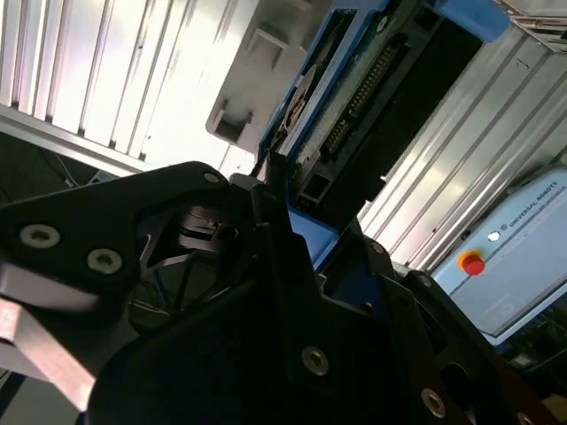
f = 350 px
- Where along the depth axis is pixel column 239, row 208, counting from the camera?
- It's roughly 4.7 inches from the lens.
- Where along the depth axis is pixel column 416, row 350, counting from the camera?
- It's roughly 3.3 inches from the lens.
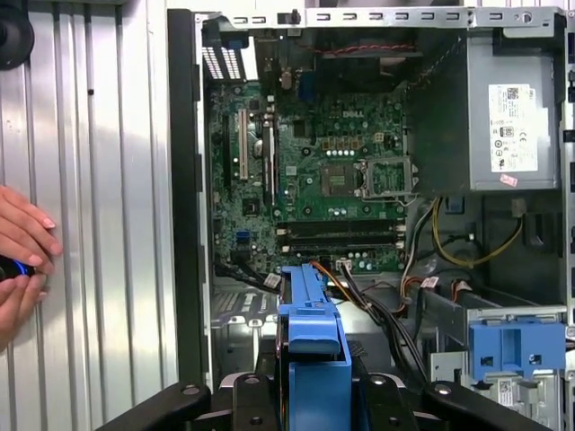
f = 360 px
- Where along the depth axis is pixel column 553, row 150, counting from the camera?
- It's roughly 12.4 inches from the lens.
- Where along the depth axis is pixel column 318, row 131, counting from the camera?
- It's roughly 17.9 inches from the lens.
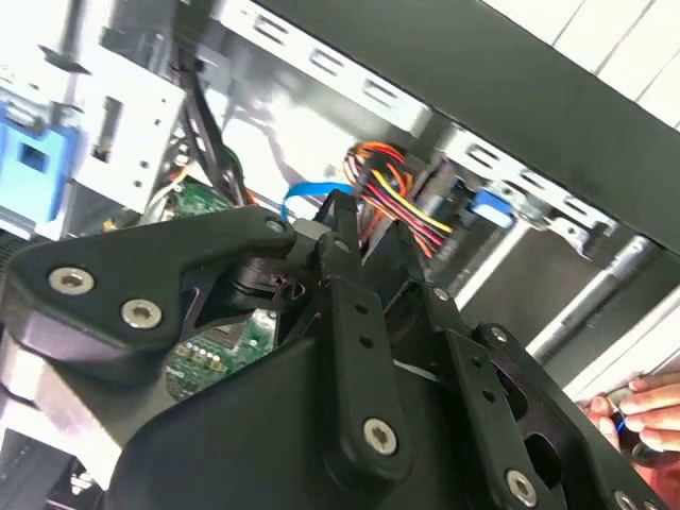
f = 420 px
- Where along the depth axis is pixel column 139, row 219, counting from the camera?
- It's roughly 14.0 inches from the lens.
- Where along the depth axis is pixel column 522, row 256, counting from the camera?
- It's roughly 11.3 inches from the lens.
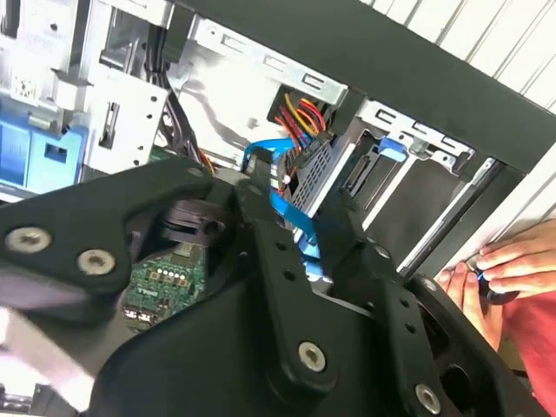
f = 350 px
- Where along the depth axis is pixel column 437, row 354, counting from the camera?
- It's roughly 4.2 inches from the lens.
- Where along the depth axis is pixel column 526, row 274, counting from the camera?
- It's roughly 17.1 inches from the lens.
